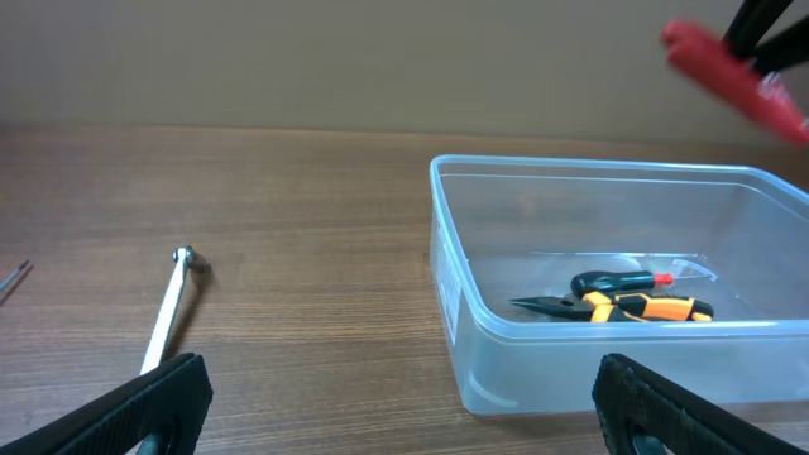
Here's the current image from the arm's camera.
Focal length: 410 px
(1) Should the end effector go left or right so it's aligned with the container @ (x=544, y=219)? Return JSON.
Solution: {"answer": "right"}
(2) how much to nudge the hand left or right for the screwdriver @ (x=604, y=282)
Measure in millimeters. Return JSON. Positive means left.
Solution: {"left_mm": -167}
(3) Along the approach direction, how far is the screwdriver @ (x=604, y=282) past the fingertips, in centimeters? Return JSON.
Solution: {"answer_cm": 21.8}
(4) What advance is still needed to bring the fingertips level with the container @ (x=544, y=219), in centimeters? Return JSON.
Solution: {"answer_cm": 26.7}
